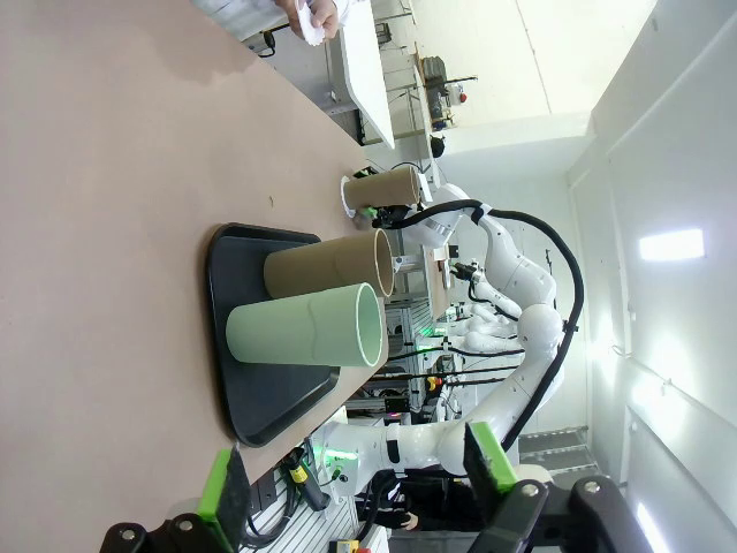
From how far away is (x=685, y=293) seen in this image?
233.5 cm

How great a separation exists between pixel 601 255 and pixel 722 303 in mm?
2094

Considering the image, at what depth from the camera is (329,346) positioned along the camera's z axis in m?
0.392

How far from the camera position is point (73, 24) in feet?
0.770

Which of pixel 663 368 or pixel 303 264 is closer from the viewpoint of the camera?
pixel 303 264

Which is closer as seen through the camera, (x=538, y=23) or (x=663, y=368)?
(x=663, y=368)

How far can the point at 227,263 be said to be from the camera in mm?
461

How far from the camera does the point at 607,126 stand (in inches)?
134.05

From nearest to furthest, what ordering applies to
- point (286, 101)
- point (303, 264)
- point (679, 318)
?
point (303, 264), point (286, 101), point (679, 318)

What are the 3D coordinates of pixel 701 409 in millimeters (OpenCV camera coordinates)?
(2305, 841, 2053)

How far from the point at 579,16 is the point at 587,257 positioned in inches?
110.73

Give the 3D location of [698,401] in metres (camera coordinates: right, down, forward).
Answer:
(2.304, 0.794, 2.101)

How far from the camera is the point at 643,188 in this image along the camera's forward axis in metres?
2.872

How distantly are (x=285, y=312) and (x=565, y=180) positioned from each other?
5064 millimetres

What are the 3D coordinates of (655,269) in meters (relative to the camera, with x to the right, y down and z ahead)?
(2.381, -0.128, 2.784)

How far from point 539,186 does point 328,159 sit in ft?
14.874

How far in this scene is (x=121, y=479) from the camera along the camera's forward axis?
26.9cm

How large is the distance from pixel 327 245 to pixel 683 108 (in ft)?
9.697

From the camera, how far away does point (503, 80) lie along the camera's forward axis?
4.139 m

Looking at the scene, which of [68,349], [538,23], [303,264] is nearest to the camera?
[68,349]

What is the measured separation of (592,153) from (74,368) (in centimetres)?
478.6

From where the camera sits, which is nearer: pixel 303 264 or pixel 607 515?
pixel 607 515

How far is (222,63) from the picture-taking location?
1.556 ft
